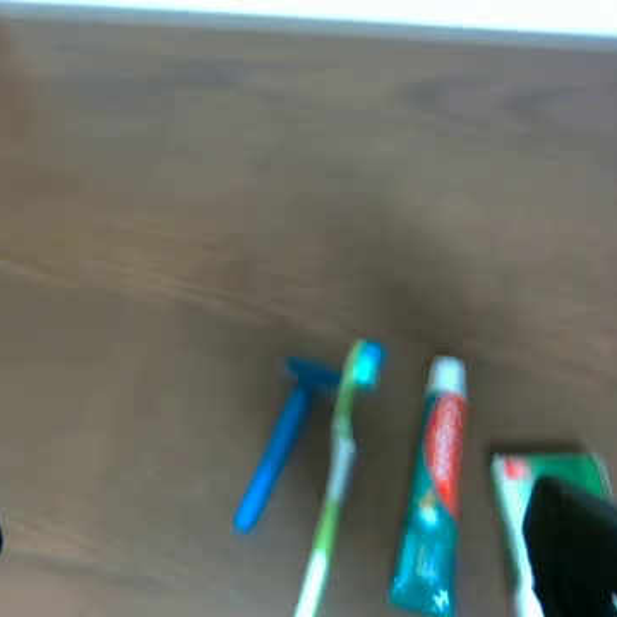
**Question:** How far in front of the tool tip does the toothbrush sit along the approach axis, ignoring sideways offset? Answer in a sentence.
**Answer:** The toothbrush is 25.0 cm ahead.

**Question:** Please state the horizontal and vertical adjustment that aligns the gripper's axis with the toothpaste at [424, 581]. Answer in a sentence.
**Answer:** The offset is 9.6 cm to the right and 19.2 cm down.

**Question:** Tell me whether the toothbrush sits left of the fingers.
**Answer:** no

